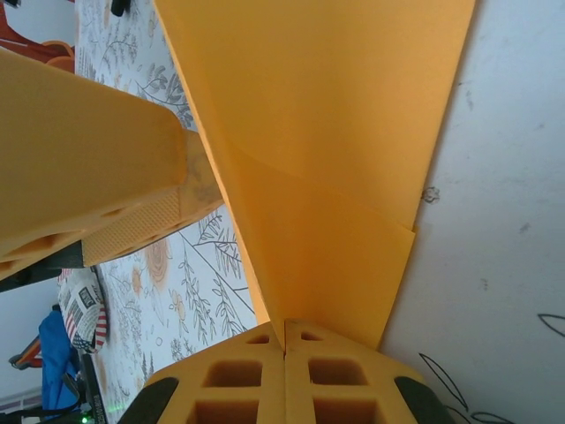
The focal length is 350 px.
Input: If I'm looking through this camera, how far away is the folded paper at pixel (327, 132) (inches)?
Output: Close to 3.2 inches.
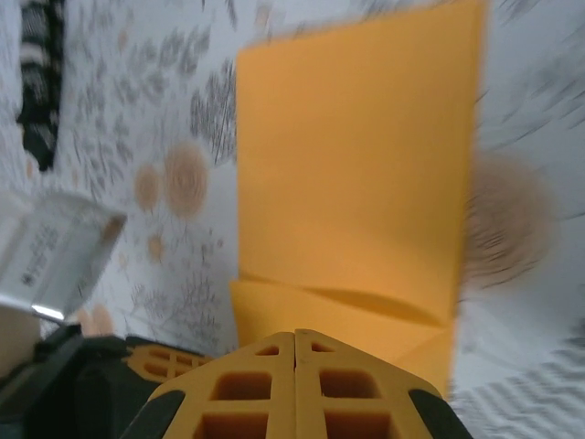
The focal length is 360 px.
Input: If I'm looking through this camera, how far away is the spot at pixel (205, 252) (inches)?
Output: Close to 7.5 inches.
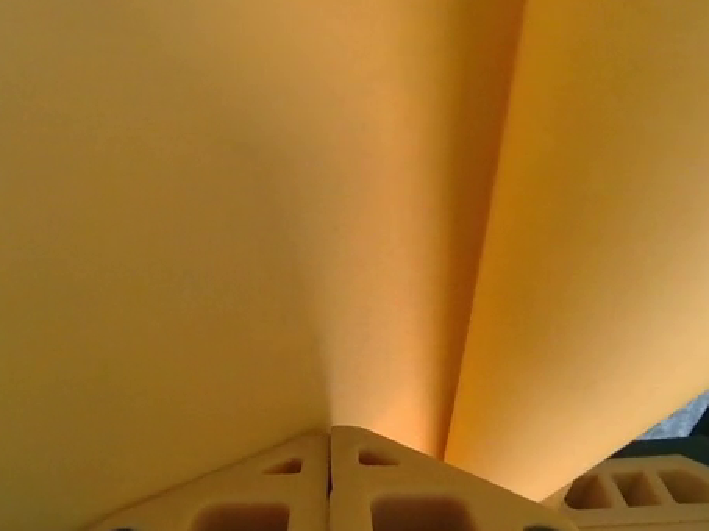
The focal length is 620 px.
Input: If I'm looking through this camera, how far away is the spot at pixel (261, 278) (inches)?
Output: Close to 2.9 inches.
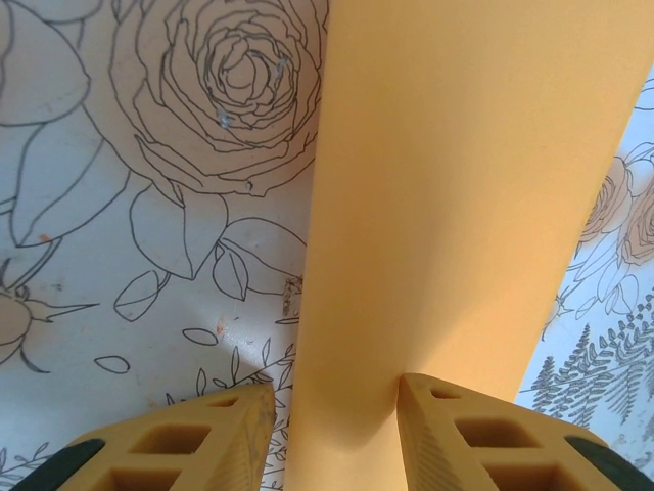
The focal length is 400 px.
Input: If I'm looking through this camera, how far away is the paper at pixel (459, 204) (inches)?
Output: Close to 3.5 inches.
